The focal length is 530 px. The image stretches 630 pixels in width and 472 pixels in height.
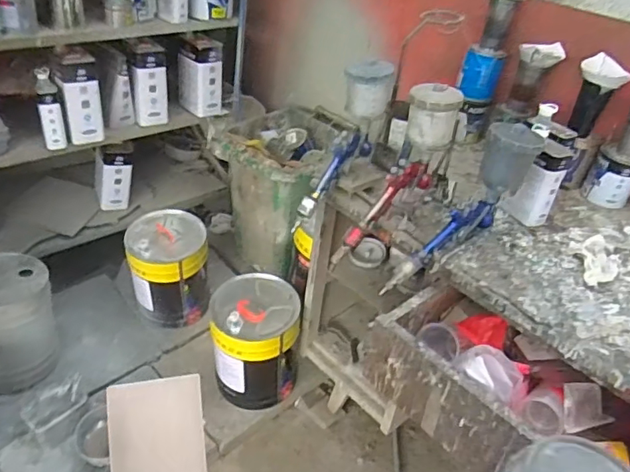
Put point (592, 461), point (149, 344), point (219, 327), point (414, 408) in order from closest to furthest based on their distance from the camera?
point (592, 461) < point (414, 408) < point (219, 327) < point (149, 344)

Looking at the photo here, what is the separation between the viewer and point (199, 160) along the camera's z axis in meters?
2.35

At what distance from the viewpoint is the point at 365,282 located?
1.46m

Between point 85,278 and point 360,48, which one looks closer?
point 360,48

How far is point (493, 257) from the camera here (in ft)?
3.61

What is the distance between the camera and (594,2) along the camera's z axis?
51.69 inches

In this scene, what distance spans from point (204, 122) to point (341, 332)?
987 millimetres

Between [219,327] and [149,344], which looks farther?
[149,344]

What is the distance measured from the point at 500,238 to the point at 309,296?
57.8 centimetres

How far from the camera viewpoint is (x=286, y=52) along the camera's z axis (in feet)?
7.31

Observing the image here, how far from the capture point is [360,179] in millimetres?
1259

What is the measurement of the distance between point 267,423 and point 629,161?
1272 mm

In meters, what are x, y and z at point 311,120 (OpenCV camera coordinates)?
(-0.013, -0.440, 2.023)

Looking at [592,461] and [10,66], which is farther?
[10,66]

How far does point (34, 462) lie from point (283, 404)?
29.11 inches

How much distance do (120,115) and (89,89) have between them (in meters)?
0.18

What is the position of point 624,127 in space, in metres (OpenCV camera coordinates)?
(0.765, -0.269, 1.333)

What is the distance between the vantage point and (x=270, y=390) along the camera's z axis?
1608mm

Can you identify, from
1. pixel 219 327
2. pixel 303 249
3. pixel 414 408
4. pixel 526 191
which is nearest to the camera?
pixel 414 408

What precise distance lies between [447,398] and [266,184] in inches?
41.54

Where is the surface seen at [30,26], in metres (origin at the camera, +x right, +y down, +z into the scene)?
(-0.797, -0.589, 1.464)

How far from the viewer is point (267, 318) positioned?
1506mm

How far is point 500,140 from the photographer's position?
3.272ft
